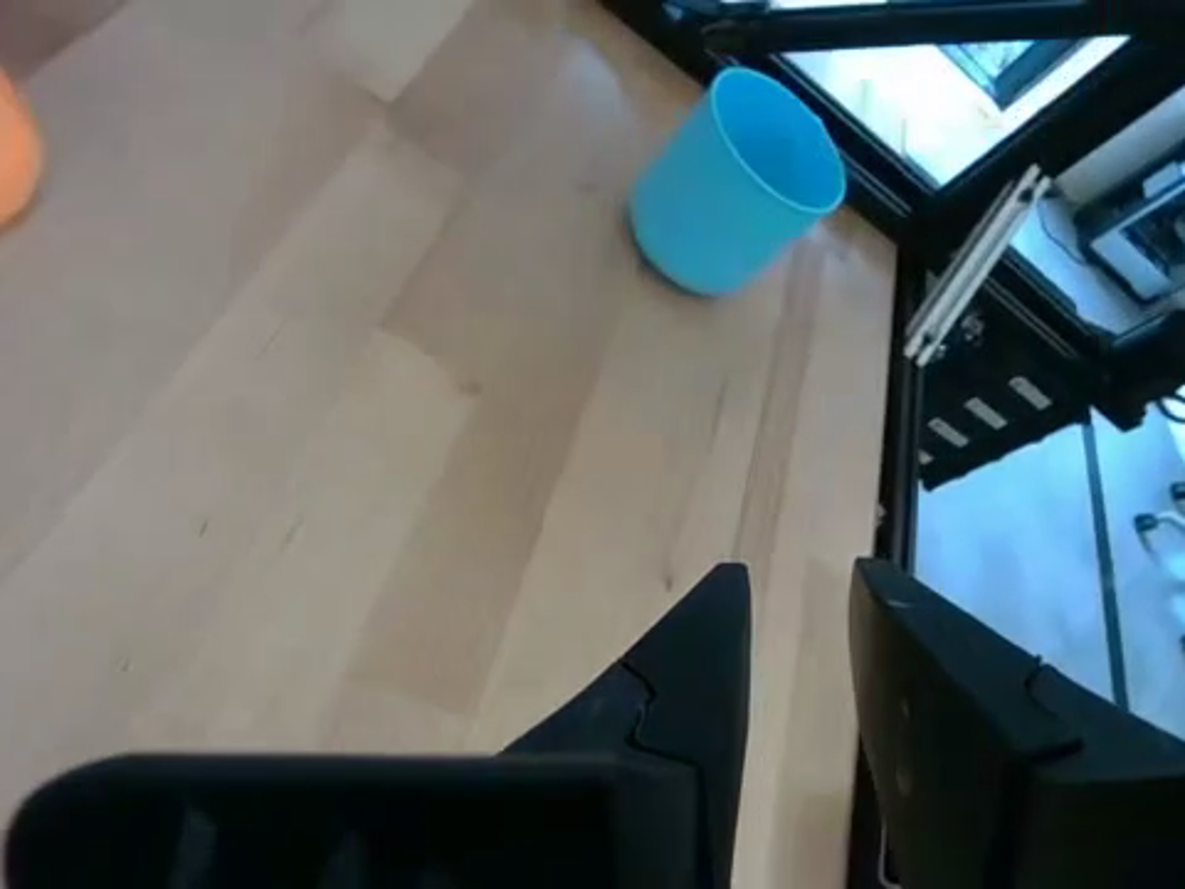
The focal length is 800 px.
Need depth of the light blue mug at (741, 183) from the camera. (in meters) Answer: 0.37 m.
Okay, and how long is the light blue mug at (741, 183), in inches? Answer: 5 in.
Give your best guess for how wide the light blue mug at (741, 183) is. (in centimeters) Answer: 8 cm.
